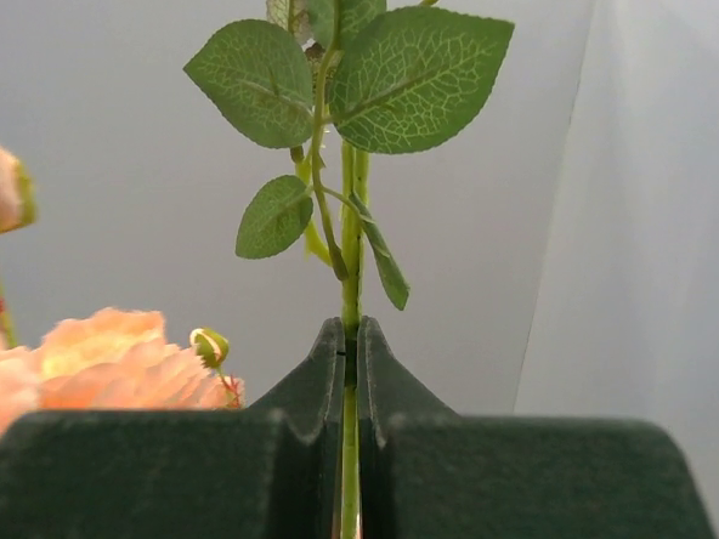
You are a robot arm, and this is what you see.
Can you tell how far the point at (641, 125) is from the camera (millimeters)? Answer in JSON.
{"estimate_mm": 532}
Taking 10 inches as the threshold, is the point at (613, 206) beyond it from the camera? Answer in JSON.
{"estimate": true}
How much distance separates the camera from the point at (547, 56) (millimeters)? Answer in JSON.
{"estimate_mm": 643}
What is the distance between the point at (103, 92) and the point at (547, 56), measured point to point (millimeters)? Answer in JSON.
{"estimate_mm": 571}
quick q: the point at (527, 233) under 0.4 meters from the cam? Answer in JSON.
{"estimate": false}
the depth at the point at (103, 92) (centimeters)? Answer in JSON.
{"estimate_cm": 56.2}
